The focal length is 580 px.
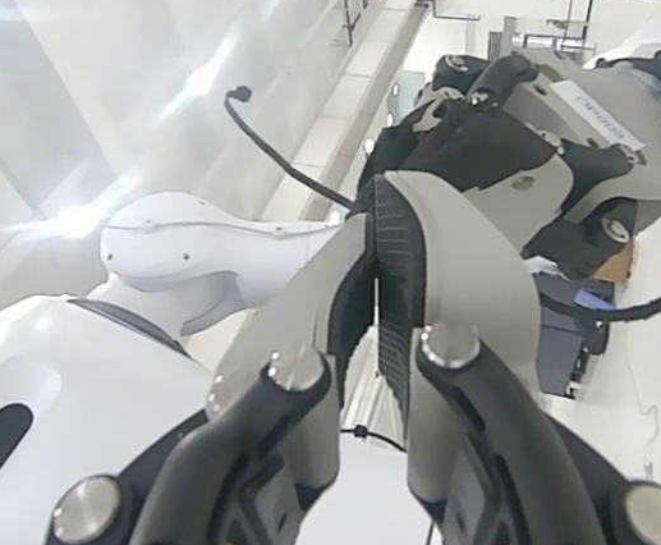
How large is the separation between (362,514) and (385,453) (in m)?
0.059

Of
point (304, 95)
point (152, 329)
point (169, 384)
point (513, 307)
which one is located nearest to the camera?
point (513, 307)

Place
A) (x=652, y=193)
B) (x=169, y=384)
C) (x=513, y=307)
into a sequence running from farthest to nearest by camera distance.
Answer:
(x=169, y=384) → (x=652, y=193) → (x=513, y=307)

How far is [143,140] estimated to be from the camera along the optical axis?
485.2 centimetres

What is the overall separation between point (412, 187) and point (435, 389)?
47mm

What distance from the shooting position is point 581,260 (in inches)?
7.82

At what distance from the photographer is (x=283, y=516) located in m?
0.087

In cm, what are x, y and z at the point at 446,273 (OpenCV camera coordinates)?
(2.1, -0.1, 10.1)

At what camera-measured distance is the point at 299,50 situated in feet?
20.095

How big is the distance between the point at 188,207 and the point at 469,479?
1.738 ft

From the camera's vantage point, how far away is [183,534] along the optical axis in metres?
0.067

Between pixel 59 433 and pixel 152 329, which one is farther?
pixel 152 329

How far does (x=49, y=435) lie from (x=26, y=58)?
4349mm

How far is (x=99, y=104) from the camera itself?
4403 mm

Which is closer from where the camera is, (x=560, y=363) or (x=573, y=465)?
(x=573, y=465)

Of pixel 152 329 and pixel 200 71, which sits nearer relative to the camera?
pixel 152 329

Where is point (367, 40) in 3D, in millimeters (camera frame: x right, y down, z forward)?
(460, -2790, 6494)

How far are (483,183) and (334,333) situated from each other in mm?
87

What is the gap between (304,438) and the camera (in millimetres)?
85

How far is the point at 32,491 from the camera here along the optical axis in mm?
362

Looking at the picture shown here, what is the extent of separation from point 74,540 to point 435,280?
6.3 cm

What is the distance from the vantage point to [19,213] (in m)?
4.355

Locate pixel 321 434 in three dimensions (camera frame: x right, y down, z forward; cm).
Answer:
(-0.1, 2.3, 8.7)
